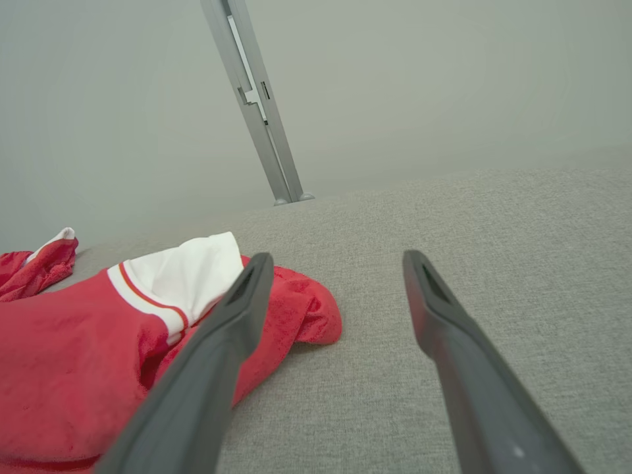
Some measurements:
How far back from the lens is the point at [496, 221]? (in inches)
11.4 inches

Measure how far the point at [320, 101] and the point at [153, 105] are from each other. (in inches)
14.2 inches

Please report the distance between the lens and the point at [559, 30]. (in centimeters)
55.9 centimeters

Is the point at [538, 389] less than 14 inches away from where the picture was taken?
yes

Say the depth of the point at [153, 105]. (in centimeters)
70.4 centimeters

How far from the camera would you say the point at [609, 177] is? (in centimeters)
31.2 centimeters

